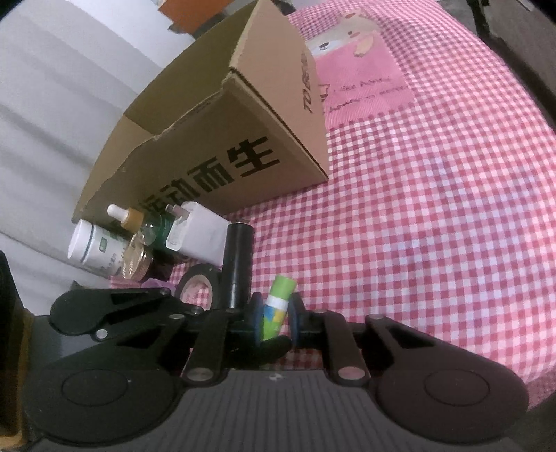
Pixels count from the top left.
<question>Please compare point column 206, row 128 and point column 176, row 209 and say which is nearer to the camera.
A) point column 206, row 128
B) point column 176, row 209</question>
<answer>A</answer>
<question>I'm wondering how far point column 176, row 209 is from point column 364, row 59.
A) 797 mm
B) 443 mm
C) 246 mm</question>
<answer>C</answer>
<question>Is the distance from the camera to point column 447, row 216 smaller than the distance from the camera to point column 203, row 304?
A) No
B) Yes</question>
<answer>B</answer>
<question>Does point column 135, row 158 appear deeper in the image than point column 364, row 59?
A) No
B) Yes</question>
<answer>A</answer>
